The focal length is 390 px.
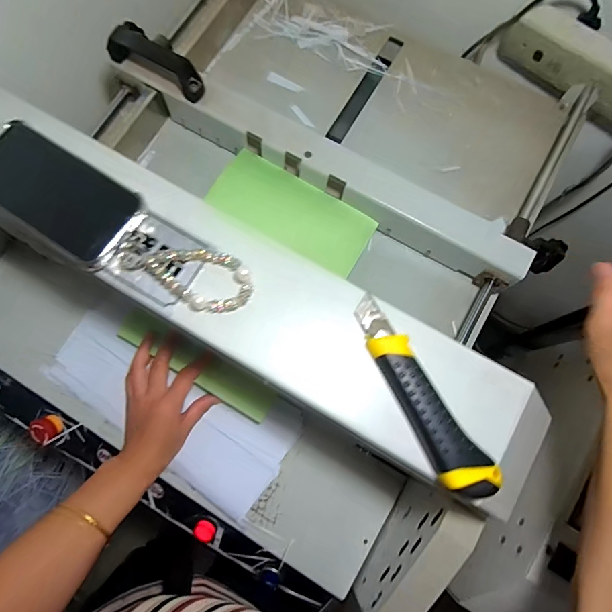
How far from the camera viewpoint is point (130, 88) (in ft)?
1.78

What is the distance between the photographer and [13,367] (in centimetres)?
50.4

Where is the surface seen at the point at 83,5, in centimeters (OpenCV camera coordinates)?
(-28.3, -37.5, 49.4)

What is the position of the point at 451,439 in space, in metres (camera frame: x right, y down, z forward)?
(0.101, 0.095, 0.273)

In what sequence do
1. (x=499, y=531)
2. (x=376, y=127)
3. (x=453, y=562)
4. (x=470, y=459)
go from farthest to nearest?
(x=376, y=127) → (x=499, y=531) → (x=453, y=562) → (x=470, y=459)

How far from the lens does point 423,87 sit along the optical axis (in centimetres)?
61.7

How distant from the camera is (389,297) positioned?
1.839ft

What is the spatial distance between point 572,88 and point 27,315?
851 millimetres

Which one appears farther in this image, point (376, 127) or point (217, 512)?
point (376, 127)

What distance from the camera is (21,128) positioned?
1.093 ft

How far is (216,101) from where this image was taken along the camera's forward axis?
1.701 ft

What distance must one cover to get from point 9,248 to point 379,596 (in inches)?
24.28

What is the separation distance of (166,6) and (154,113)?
19.5cm

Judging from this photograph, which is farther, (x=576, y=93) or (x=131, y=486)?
(x=576, y=93)

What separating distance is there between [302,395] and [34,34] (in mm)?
518

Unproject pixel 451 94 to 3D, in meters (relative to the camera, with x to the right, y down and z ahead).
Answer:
(0.216, -0.313, 0.619)

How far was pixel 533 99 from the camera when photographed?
620mm

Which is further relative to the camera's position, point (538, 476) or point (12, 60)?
point (538, 476)

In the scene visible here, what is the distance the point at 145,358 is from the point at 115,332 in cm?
7.6

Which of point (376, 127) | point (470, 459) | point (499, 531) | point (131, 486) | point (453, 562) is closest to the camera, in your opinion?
point (470, 459)

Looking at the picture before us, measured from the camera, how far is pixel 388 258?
21.96 inches

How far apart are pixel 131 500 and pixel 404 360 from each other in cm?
31.8

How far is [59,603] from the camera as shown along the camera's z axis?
308mm
